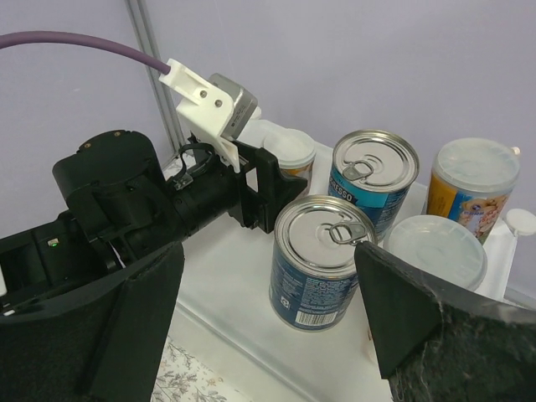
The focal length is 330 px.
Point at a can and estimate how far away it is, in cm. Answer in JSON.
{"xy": [319, 228], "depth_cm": 28.1}
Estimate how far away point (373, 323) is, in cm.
12.2
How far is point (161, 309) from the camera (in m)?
0.118
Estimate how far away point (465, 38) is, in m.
0.422
